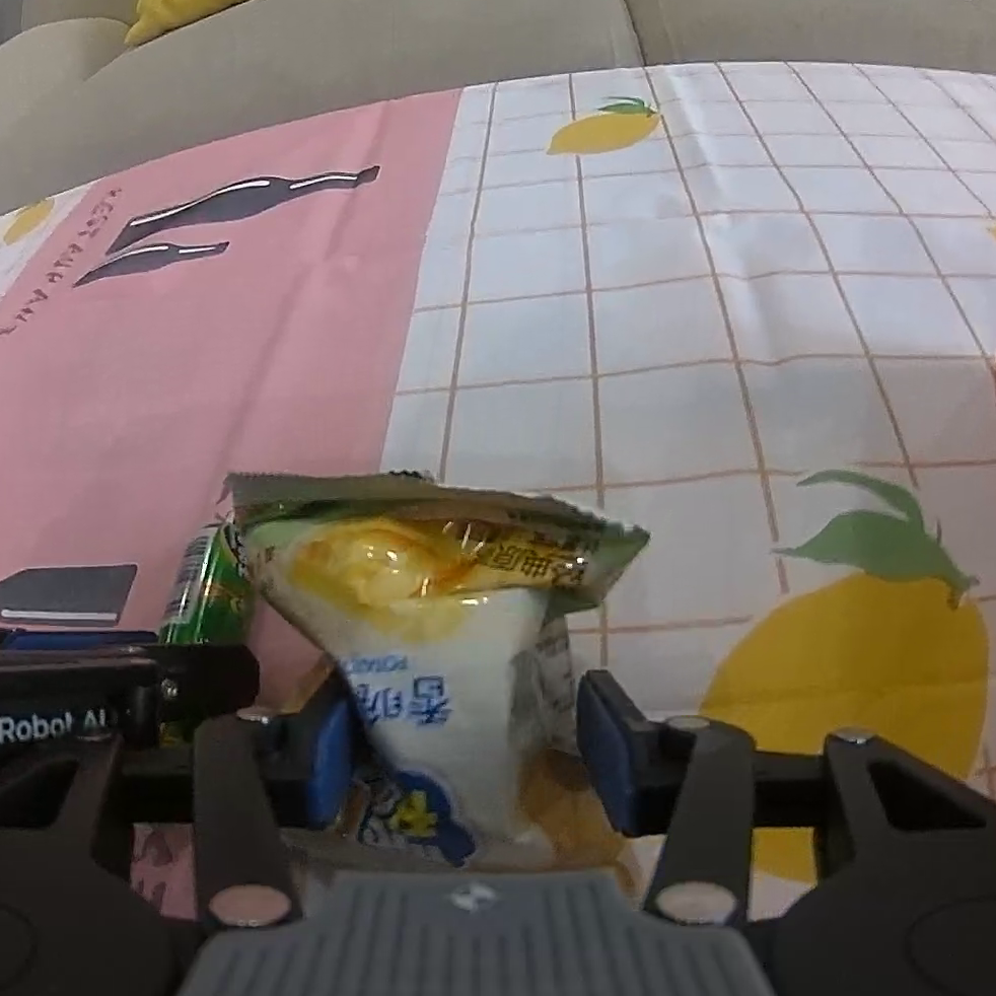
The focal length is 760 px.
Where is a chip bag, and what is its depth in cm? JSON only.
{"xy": [438, 598], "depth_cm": 12.5}
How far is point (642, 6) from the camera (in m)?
0.54
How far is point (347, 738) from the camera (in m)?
0.11
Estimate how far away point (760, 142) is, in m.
0.34
